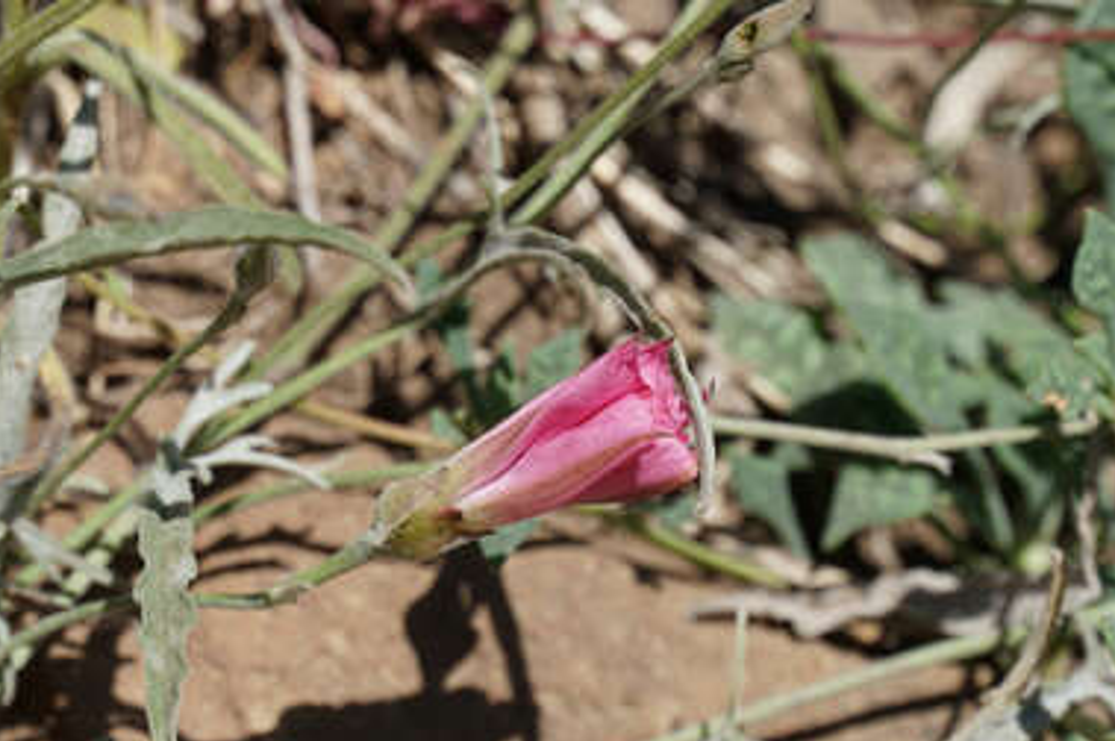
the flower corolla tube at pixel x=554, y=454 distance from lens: 17cm.
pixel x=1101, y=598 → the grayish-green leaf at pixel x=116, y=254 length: 10cm.
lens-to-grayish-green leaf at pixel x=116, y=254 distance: 16cm.
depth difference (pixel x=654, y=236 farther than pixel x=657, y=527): 4cm.
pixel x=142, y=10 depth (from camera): 24cm.
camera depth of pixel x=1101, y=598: 21cm.
